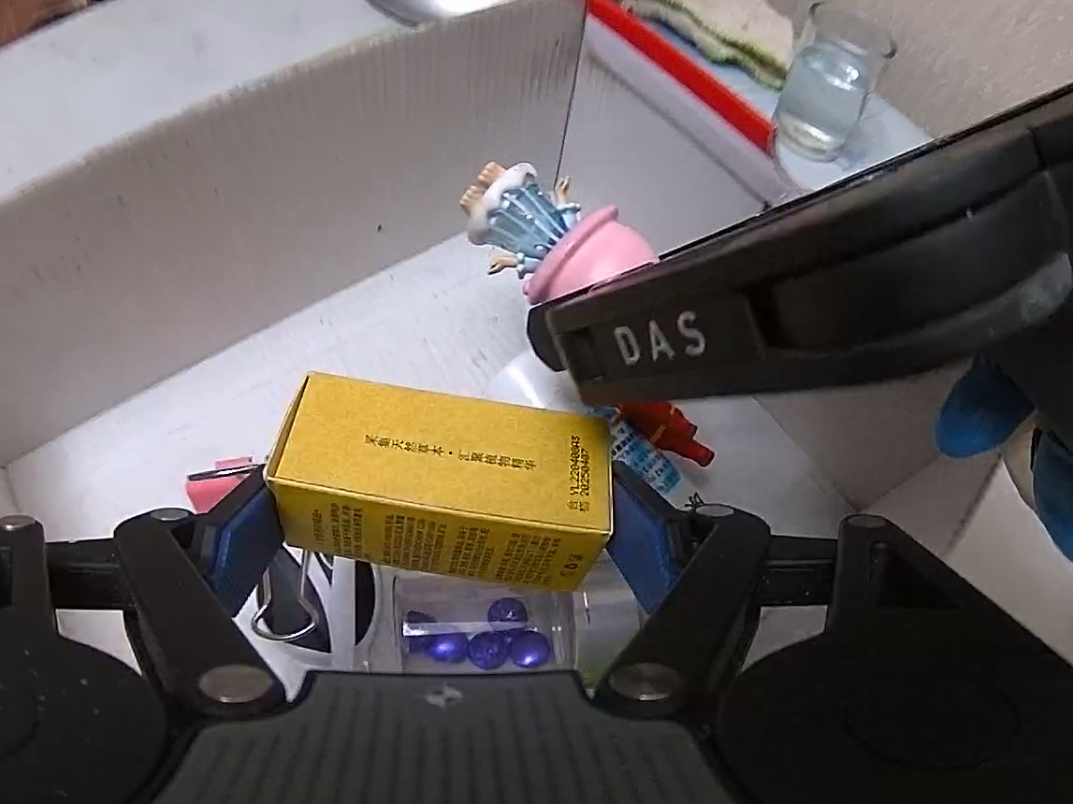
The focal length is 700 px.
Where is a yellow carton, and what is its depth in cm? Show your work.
Position in the image: (379, 473)
Endpoints: (269, 456), (610, 509)
Size in the image = sqrt((610 - 269)^2 + (509 - 456)^2) = 345 px
Physical size: about 6.5 cm
Distance from the camera = focal length * physical size / size in the image = 700 * 6.5 / 345 = 13.2 cm
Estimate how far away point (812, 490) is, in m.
0.240
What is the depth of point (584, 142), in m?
0.287
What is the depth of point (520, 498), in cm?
12.5
